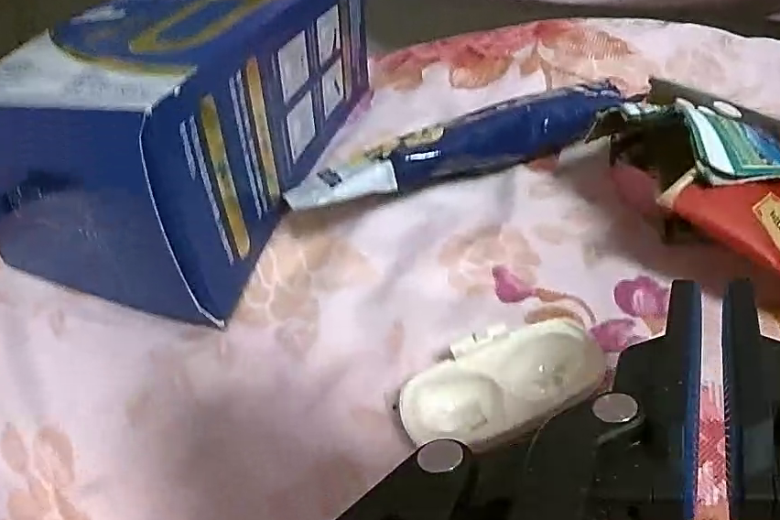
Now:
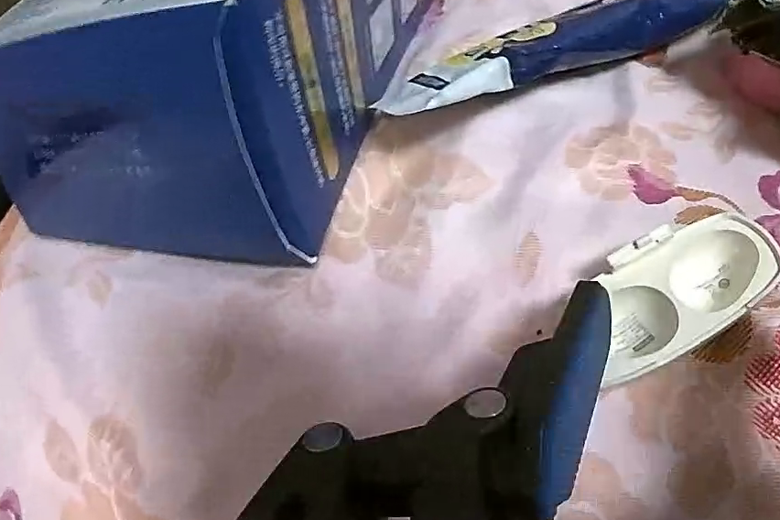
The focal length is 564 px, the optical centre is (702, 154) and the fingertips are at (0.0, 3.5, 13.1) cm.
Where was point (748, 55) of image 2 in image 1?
[616, 164]
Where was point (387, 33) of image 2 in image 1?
[307, 127]
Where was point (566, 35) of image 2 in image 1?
[452, 141]
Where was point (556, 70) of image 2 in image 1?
[441, 173]
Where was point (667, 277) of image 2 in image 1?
[501, 370]
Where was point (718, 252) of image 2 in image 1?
[552, 352]
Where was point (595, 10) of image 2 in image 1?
[485, 117]
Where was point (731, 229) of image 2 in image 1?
[566, 333]
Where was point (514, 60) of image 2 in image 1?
[399, 165]
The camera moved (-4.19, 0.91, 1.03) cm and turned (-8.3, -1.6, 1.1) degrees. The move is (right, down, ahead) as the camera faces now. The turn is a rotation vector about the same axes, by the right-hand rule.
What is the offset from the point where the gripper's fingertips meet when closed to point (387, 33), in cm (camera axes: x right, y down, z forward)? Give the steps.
Same point in image 1: (307, 127)
Lens distortion: too large to triangulate
Depth ≈ 18.3 cm
Right of the camera ≈ -11.7 cm
Down from the camera ≈ -4.5 cm
From the fingertips = (right, down, depth) − fingertips = (-11.7, -4.5, 18.3) − (0.0, 3.5, 13.1) = (-11.7, -8.0, 5.2) cm
Would closing now pinch that exact spot? no
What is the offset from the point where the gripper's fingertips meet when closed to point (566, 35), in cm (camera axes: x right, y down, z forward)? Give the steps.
Same point in image 1: (452, 141)
Lens distortion: too large to triangulate
Depth ≈ 18.1 cm
Right of the camera ≈ -4.5 cm
Down from the camera ≈ -4.0 cm
From the fingertips = (right, down, depth) − fingertips = (-4.5, -4.0, 18.1) − (0.0, 3.5, 13.1) = (-4.5, -7.5, 5.0) cm
Would closing now pinch that exact spot? no
